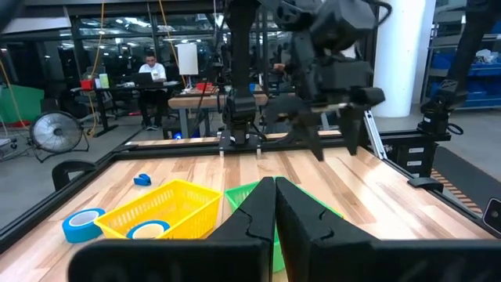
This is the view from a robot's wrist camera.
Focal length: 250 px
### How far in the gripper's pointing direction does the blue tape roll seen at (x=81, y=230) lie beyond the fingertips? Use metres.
0.219

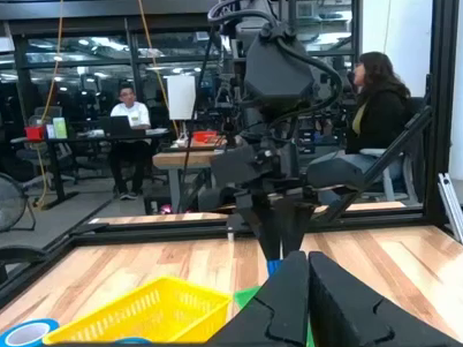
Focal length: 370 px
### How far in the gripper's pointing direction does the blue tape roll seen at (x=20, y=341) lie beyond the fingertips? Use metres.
0.225

